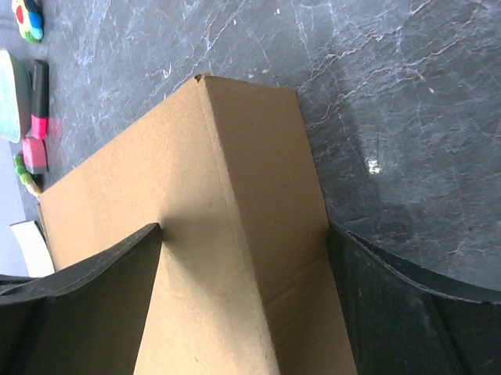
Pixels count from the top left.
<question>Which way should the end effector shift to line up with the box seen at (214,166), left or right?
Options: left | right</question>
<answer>left</answer>
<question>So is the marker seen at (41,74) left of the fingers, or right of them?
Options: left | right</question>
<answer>left</answer>
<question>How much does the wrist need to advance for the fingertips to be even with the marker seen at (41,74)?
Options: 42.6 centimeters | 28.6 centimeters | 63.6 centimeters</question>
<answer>28.6 centimeters</answer>
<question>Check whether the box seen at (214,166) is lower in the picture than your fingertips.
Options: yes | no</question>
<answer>no</answer>
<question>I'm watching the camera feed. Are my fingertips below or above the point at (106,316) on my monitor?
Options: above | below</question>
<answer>above</answer>
